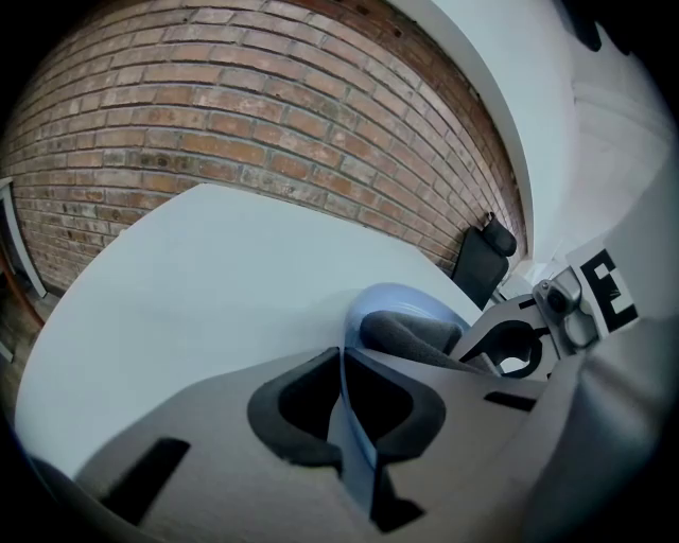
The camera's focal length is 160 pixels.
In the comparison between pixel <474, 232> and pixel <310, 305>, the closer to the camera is pixel <310, 305>.
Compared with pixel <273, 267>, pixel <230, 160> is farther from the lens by 11.9 cm.
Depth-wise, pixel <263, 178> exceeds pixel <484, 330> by 26.1 cm.
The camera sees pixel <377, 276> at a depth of 30.3 cm.
